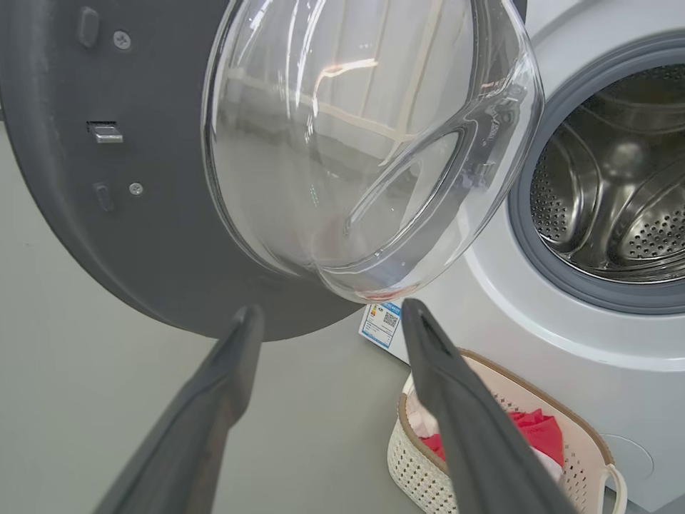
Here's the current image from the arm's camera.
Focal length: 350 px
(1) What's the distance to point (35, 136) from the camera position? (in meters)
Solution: ~0.136 m
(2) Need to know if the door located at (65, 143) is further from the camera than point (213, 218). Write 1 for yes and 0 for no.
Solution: 0
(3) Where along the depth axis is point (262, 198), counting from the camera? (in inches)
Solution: ~8.5 in
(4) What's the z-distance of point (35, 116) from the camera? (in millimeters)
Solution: ~133 mm
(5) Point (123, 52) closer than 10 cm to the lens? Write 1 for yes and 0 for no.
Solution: 0
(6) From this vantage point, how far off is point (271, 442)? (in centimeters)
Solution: ~52.0 cm
